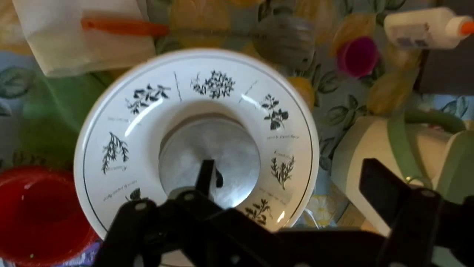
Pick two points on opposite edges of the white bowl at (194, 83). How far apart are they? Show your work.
Physical size ≈ 31.3 cm
Edges: (76, 146), (317, 136)
Apparent size = √((317 - 76)² + (146 - 136)²) = 241 px
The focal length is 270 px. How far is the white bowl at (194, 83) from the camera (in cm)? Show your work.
Depth = focal length × physical size / apparent size = 270 × 31.3 / 241 = 35.1 cm
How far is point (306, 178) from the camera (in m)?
0.418
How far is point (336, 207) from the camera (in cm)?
53.2
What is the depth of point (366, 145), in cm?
40.4
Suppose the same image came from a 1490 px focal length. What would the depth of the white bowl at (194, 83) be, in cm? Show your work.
Depth = focal length × physical size / apparent size = 1490 × 31.3 / 241 = 193.5 cm
